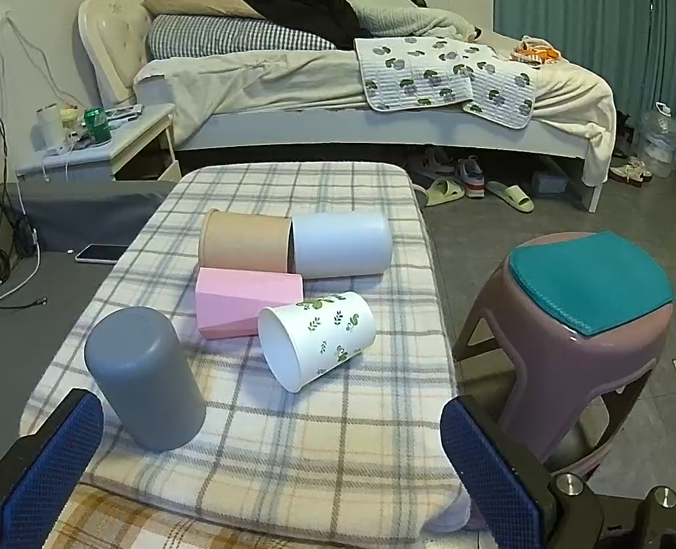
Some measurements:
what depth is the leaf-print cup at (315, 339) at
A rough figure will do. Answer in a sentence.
The leaf-print cup at (315, 339) has a depth from the camera of 30 cm.

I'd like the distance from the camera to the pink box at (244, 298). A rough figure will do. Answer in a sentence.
The camera depth at the pink box at (244, 298) is 35 cm.

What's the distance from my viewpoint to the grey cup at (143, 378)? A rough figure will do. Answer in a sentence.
Seen from the camera, the grey cup at (143, 378) lies at a depth of 23 cm.

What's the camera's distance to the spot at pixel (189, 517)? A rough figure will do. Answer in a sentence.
From the viewpoint of this photo, the spot at pixel (189, 517) is 24 cm away.

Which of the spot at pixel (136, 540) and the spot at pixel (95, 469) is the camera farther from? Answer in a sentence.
Of the spot at pixel (136, 540) and the spot at pixel (95, 469), the one sitting further away is the spot at pixel (95, 469).

